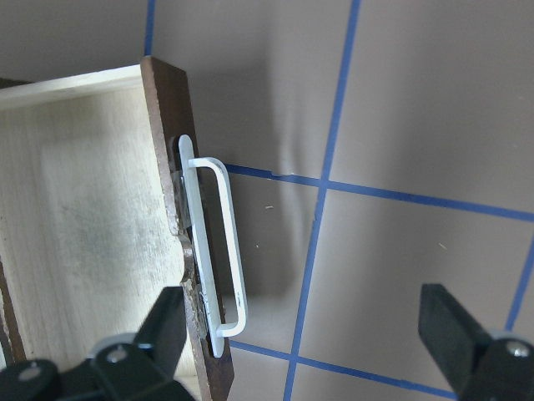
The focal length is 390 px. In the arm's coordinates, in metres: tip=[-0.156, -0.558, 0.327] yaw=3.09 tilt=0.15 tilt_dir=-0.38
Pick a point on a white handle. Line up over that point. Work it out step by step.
White handle: at (219, 330)
Where the gripper would land: (325, 190)
Offset right in the picture ≈ -0.090 m
Offset up in the picture ≈ -0.107 m
Picture right, in the arm's axes = (cos(yaw), sin(yaw)) = (cos(3.09), sin(3.09)) = (-0.999, 0.052)
Picture up, in the arm's axes = (-sin(yaw), cos(yaw)) = (-0.052, -0.999)
Move = offset right × picture right + offset up × picture up = -0.090 × (-0.999, 0.052) + (-0.107) × (-0.052, -0.999) = (0.095, 0.102) m
Target = tip + move = (-0.156, -0.558) + (0.095, 0.102) = (-0.061, -0.456) m
Distance to move = √(0.095² + 0.102²) = 0.139 m
Already lined up (within 0.02 m)? 0.139 ≥ 0.02, so no
